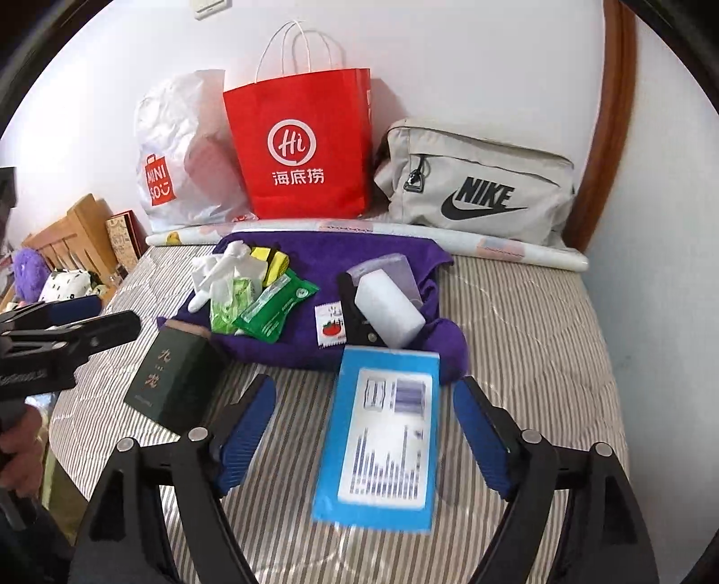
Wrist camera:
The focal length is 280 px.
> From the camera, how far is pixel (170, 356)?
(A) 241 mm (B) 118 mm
A
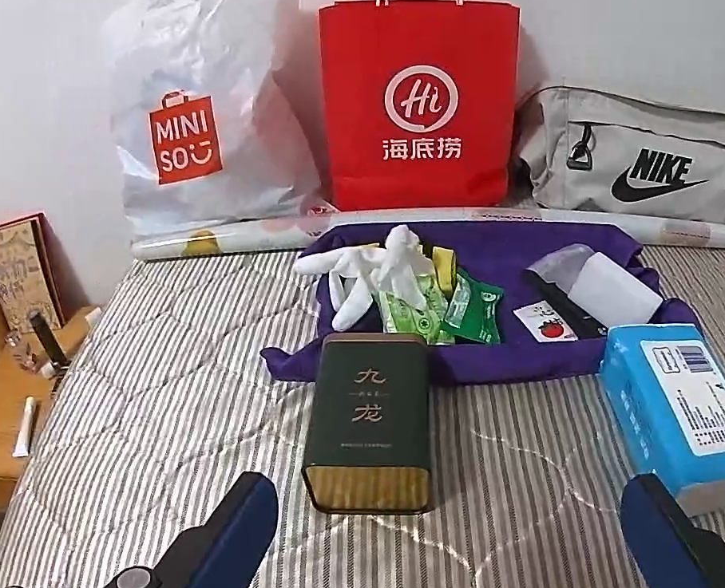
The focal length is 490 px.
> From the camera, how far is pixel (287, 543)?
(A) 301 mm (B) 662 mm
A
